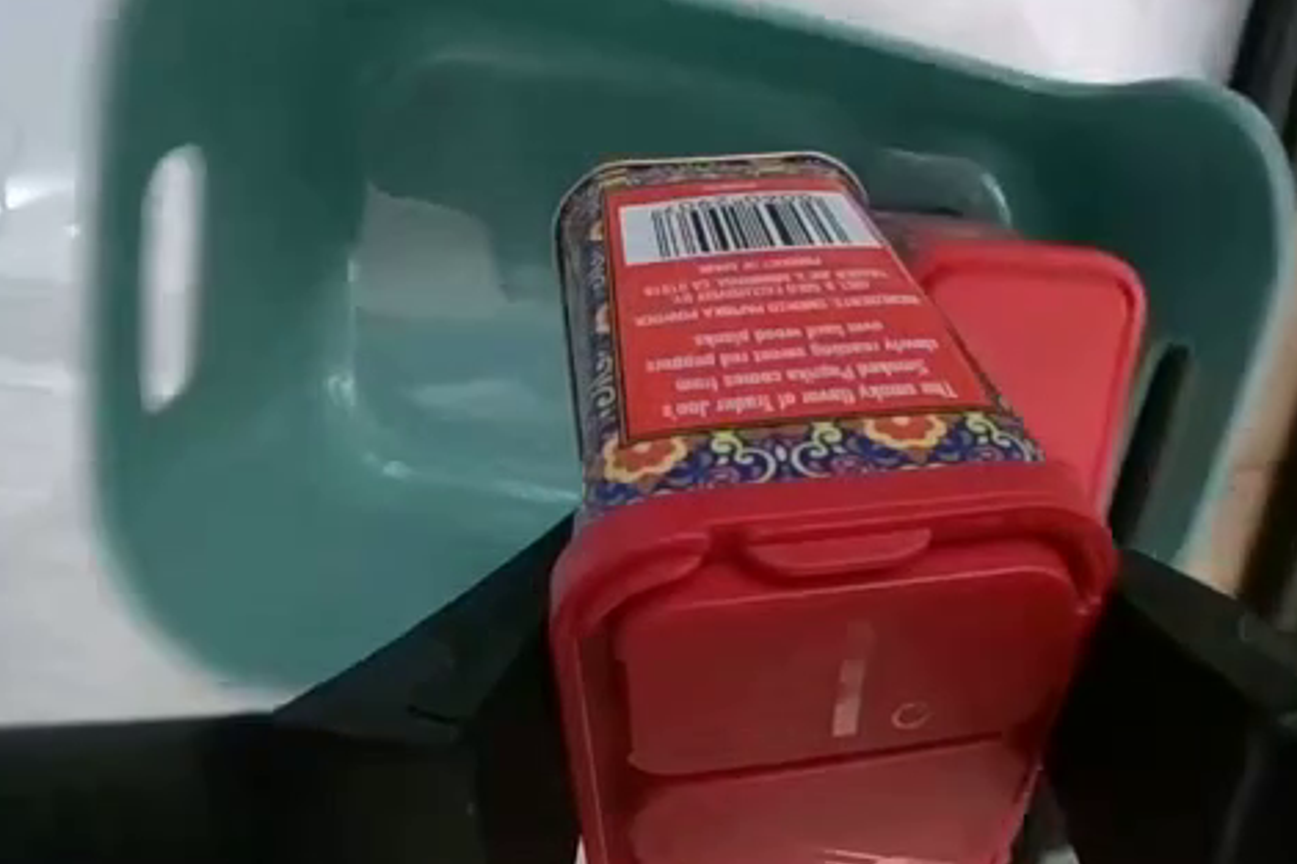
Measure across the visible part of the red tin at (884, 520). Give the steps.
Actual size ≈ 4.2 cm
Edge pixels: (580, 512), (1107, 527)
Size in pixels = √((1107 − 580)² + (527 − 512)²) = 527 px
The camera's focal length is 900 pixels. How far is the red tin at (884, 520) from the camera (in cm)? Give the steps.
Distance = focal length × actual size ÷ size in pixels = 900 × 4.2 ÷ 527 = 7.2 cm
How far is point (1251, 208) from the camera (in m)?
0.175
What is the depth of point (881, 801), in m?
0.085
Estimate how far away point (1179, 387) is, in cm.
19.2
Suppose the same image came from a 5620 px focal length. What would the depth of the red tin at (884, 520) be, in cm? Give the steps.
Distance = focal length × actual size ÷ size in pixels = 5620 × 4.2 ÷ 527 = 44.8 cm
